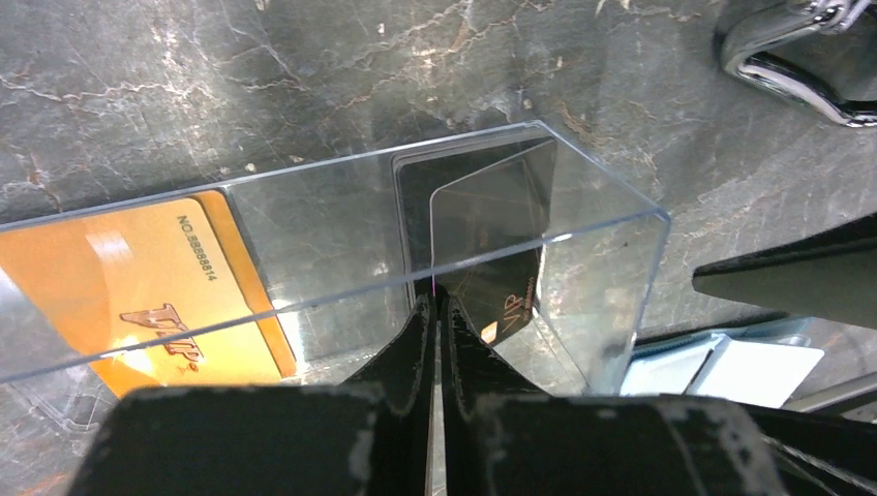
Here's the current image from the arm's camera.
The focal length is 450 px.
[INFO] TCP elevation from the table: 3.0 cm
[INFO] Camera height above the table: 13.3 cm
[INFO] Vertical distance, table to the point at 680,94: 0.0 cm
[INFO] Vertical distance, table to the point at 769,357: 2.1 cm
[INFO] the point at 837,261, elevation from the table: 6.5 cm
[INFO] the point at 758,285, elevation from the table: 4.9 cm
